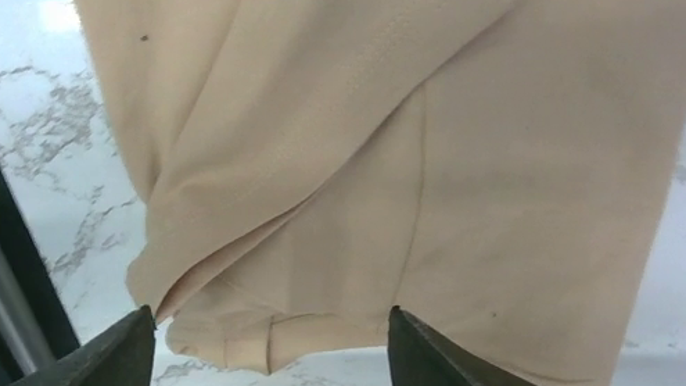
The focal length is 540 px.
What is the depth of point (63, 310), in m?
0.314
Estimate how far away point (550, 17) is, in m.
0.195
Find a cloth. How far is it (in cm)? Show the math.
Position in the image: (421, 113)
Edges: (124, 161), (674, 161)
Size in the image = 674 - 124 = 550 px
True size ≈ 23.1 cm
Distance from the camera = focal length * true size / size in the image = 540 * 23.1 / 550 = 22.7 cm
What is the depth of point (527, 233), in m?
0.241
